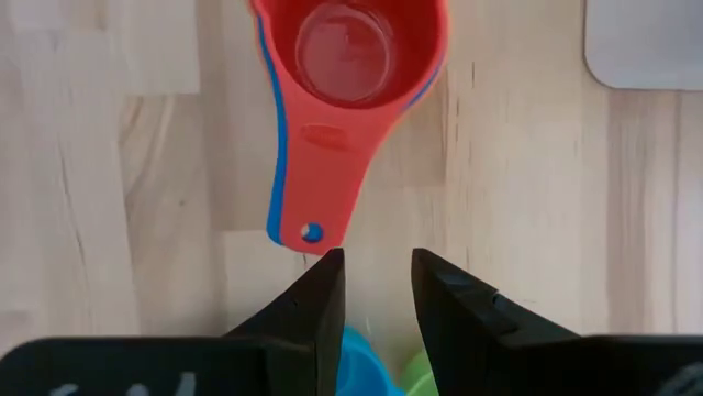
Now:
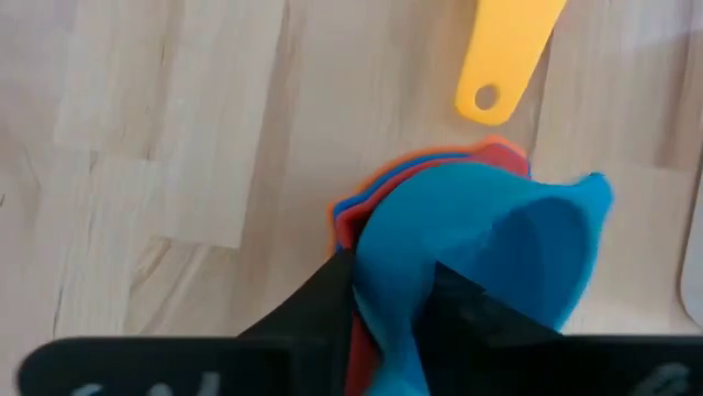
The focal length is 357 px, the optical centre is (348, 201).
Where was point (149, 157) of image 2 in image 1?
[102, 27]
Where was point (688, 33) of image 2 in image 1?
out of view
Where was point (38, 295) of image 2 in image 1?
[44, 161]
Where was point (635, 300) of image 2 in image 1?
[547, 73]
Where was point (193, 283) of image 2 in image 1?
[169, 127]
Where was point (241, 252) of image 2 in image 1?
[201, 93]
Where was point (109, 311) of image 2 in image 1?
[105, 164]
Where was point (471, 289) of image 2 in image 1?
on the gripper
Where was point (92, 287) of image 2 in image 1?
[86, 147]
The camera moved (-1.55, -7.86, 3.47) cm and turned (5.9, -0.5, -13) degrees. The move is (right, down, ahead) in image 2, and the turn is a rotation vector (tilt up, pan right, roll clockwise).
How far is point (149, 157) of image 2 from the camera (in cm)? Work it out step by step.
Same point in image 1: (102, 27)
Lens distortion: small
Corrected for the turn = (102, 27) rotated by (-5.9, 0.5, 13) degrees = (157, 24)
Shift in y = 24 - 157 = -133 px
Pixels from centre = 24 - 201 = -177 px
Depth = (focal length * move down - pixels from centre * move ahead) / shift = (357 * (-7.86) - (-177) * 3.47) / (-133) = (-2806.02 - (-614.19)) / (-133) = -2191.83 / (-133) = 16.5 cm
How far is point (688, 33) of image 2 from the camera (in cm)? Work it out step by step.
Same point in image 1: out of view, so can't triangulate
Estimated depth ≈ 19.0 cm
